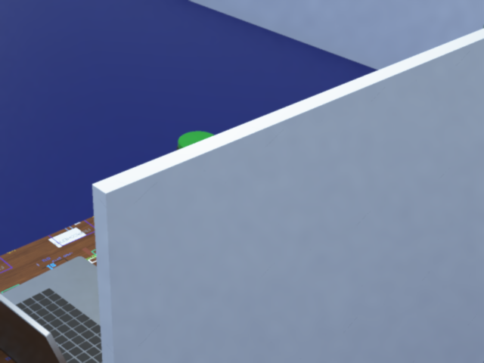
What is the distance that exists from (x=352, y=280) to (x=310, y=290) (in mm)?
86

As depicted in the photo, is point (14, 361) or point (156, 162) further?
point (14, 361)

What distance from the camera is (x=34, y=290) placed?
5.018 feet

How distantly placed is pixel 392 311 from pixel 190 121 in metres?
2.68

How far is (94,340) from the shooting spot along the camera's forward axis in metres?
1.42

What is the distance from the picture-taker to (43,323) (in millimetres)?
1455

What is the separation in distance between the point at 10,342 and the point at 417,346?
0.60m

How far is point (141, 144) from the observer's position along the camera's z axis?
144.41 inches

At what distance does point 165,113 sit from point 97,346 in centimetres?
257.1

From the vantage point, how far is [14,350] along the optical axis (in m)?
1.33

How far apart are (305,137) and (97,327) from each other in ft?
2.10

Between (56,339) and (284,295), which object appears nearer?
(284,295)

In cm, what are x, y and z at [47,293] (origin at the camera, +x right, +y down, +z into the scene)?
(-32.8, 18.8, 152.4)

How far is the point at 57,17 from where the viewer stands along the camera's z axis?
489.6 centimetres

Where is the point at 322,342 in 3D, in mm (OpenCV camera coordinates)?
(103, 205, 1156)

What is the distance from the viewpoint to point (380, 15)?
4.29 meters

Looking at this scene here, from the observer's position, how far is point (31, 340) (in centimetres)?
120.0

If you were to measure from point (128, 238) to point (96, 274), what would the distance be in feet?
2.52

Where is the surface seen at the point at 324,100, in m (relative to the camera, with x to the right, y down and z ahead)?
(0.087, -0.086, 0.963)

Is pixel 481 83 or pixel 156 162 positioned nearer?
pixel 156 162

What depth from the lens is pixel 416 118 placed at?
1101mm

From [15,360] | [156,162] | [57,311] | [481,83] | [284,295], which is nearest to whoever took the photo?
[156,162]

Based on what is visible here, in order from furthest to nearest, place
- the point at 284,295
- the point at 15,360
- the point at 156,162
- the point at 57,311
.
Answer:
the point at 57,311
the point at 15,360
the point at 284,295
the point at 156,162
